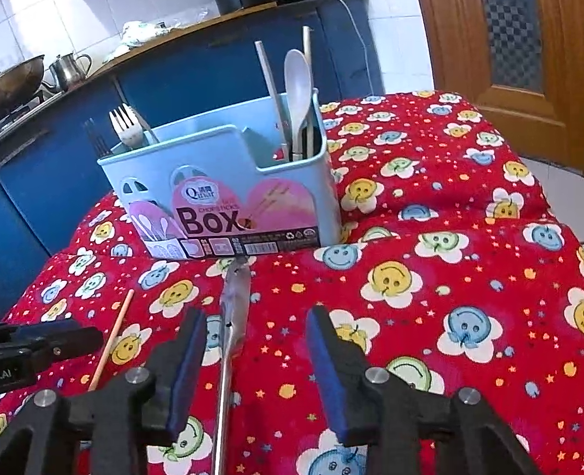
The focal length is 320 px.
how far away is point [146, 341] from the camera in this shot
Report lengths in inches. 8.2
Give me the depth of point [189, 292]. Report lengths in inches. 9.3
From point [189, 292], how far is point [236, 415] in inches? 4.4
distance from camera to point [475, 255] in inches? 7.6
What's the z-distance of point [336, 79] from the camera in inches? 48.2
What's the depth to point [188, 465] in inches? 5.2
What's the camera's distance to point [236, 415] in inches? 6.0
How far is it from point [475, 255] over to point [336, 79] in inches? 48.6
